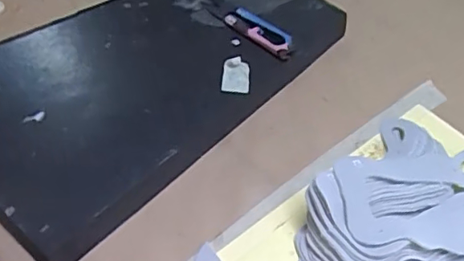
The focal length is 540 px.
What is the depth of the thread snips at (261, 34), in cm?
42.7
